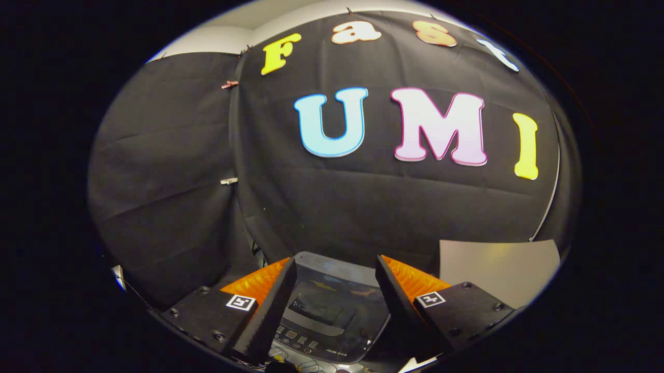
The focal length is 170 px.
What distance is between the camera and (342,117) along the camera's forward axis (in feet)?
1.943

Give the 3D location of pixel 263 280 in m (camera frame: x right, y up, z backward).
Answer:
(-0.053, -0.071, -0.098)

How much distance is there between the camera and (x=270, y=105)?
0.707 m

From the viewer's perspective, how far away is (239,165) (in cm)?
89.8

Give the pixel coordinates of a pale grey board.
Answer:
(498, 269)

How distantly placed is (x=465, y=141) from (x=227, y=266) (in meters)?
1.604

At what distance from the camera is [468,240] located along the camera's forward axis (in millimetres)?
517

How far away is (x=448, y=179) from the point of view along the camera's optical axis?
0.501 m

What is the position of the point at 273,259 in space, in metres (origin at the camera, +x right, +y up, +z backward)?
(-0.456, -0.547, -1.084)

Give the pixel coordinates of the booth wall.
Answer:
[363,207]

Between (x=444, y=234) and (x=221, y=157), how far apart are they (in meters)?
1.226

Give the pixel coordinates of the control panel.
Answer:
(303, 339)

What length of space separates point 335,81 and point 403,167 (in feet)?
1.577

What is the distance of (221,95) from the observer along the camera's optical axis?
0.703m

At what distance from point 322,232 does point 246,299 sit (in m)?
0.781

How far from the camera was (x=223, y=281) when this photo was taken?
0.971 meters

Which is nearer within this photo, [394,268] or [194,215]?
[394,268]

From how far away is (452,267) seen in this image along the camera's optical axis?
190 millimetres

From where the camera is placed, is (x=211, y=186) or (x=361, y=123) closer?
(x=361, y=123)

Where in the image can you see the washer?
[332,311]
